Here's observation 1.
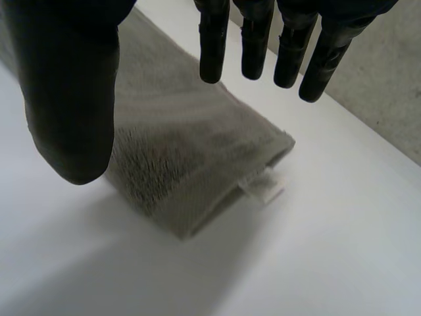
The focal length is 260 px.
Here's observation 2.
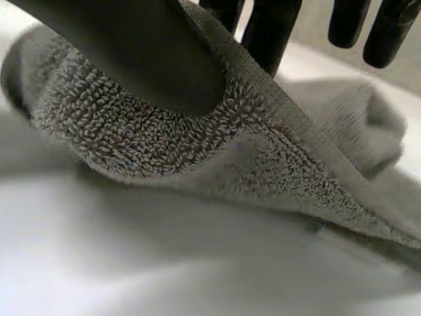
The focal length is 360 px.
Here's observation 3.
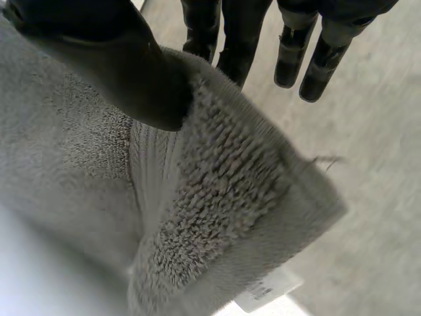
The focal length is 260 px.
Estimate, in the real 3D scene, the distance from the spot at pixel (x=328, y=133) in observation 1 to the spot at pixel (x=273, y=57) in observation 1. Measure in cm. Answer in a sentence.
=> It comes to 26.7 cm.
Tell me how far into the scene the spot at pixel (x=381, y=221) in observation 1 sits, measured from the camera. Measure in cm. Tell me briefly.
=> Roughly 38.5 cm.
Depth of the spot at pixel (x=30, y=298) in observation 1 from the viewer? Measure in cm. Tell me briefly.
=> 19.5 cm or so.
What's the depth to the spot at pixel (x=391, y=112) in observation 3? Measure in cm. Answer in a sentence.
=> It's roughly 55.1 cm from the lens.
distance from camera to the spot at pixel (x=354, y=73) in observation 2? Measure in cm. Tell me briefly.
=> Maybe 67.7 cm.
